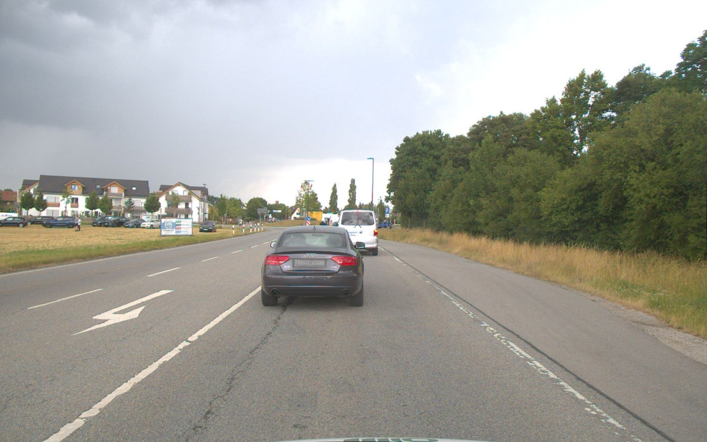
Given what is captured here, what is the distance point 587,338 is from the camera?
8.08 metres

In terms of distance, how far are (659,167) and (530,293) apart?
13.3m

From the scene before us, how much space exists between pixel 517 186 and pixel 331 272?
29556mm

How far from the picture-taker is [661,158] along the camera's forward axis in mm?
22051

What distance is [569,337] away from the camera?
8118 mm

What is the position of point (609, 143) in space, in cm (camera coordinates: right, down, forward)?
(1016, -288, 2414)

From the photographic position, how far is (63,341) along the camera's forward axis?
749cm

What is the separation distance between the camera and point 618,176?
23.5 m

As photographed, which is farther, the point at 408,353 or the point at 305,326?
the point at 305,326

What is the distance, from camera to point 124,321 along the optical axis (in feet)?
29.9

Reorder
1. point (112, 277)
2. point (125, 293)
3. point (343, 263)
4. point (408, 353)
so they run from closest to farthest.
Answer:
1. point (408, 353)
2. point (343, 263)
3. point (125, 293)
4. point (112, 277)

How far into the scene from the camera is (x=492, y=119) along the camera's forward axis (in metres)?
64.0

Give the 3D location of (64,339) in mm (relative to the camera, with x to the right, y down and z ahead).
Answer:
(-3807, 1501, 7678)

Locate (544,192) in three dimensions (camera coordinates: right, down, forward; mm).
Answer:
(9746, -1281, 31331)

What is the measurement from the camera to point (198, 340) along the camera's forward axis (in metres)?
7.63

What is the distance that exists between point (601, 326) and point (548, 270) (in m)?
10.2

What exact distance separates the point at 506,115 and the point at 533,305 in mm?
58597

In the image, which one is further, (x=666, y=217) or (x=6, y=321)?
(x=666, y=217)

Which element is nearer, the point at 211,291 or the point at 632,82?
the point at 211,291

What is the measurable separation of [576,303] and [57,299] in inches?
406

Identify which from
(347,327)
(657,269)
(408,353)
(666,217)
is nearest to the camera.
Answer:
(408,353)

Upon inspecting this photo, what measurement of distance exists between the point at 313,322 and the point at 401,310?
1.75 meters

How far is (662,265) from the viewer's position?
60.7ft
